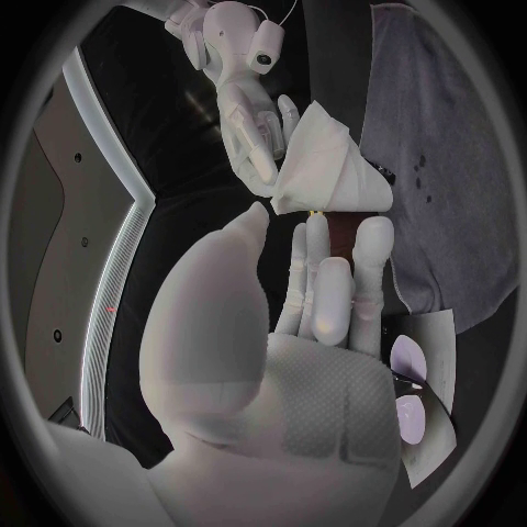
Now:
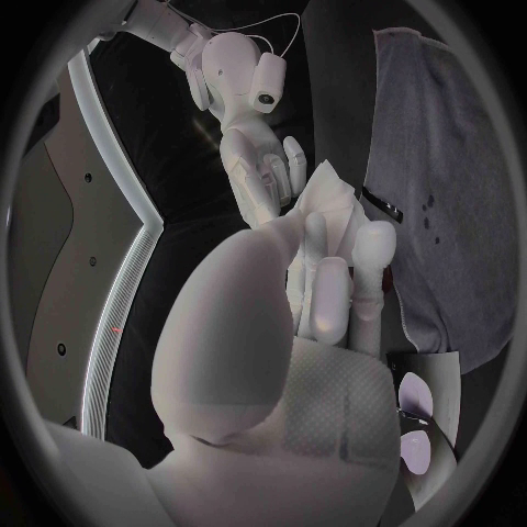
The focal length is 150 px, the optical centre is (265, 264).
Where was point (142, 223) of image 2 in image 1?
[133, 200]
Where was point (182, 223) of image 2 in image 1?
[175, 197]
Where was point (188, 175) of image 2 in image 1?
[180, 148]
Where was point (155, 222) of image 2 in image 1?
[146, 198]
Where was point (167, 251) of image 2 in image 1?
[159, 227]
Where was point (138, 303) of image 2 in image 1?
[132, 281]
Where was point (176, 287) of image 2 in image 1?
[169, 261]
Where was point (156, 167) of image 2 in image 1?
[147, 142]
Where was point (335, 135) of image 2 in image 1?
[330, 104]
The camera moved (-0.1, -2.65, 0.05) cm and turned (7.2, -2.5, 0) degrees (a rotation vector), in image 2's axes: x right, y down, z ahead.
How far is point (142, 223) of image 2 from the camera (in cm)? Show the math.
In image 1: (133, 200)
Lens distortion: too large to triangulate
Depth ≈ 101.8 cm
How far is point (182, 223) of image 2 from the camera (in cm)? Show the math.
In image 1: (175, 197)
Lens distortion: too large to triangulate
Depth ≈ 113.4 cm
